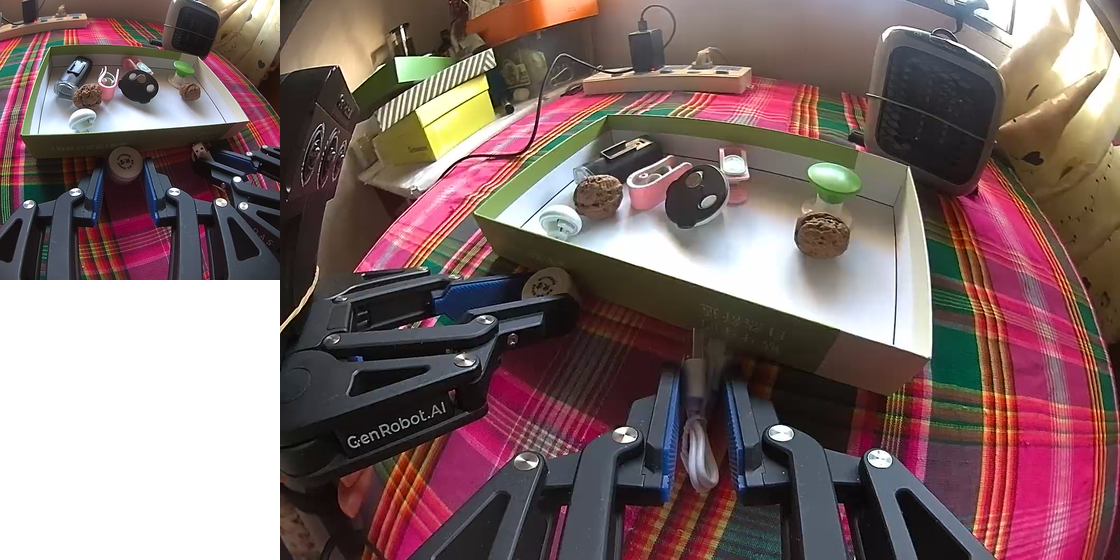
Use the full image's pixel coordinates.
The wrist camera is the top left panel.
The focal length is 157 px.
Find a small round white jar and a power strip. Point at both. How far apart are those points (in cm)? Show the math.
Small round white jar: at (125, 164), depth ≈ 11.4 cm
Power strip: at (42, 24), depth ≈ 29.1 cm
Offset in the image plane ≈ 33.5 cm
Depth offset = 29.1 - 11.4 = 17.7 cm
Straight-line distance = √(offset in the image plane² + depth offset²) = √(33.5² + 17.7²) = 37.9 cm
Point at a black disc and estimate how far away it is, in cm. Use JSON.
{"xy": [138, 86], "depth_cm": 17.5}
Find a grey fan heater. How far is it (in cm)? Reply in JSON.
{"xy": [191, 29], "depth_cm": 25.2}
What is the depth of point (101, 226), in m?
0.097
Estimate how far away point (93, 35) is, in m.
0.302
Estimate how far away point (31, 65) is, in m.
0.204
